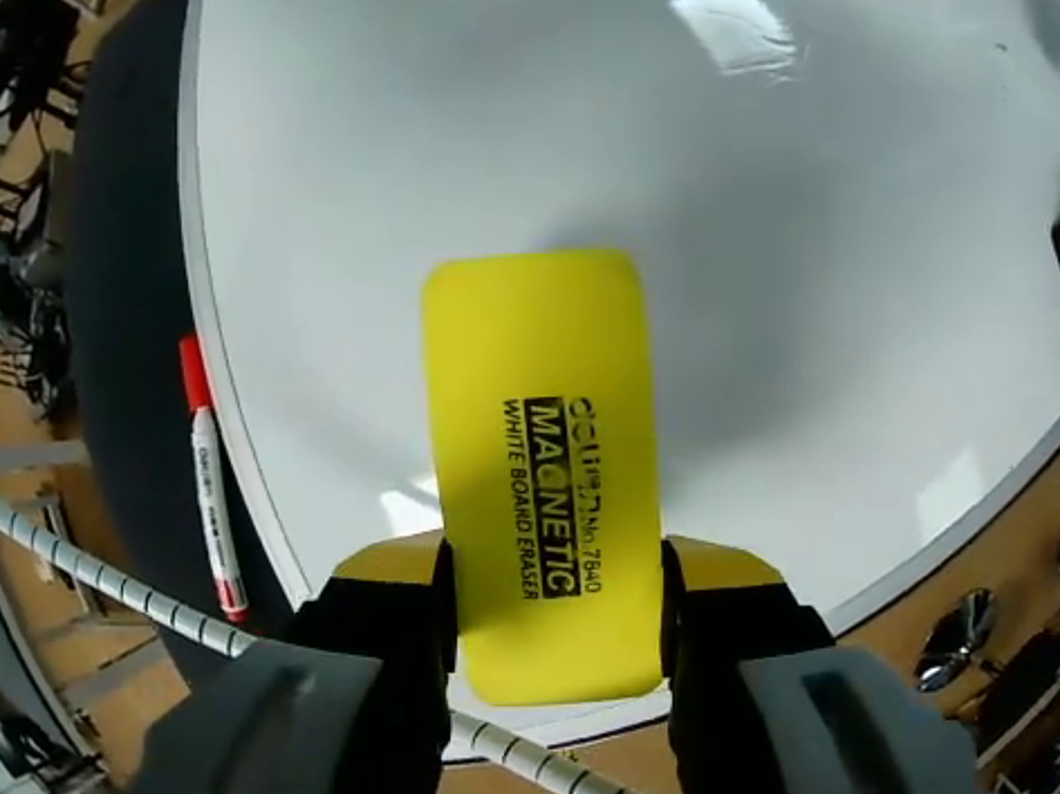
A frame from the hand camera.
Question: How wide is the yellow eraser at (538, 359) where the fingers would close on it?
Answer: Probably around 46 mm.

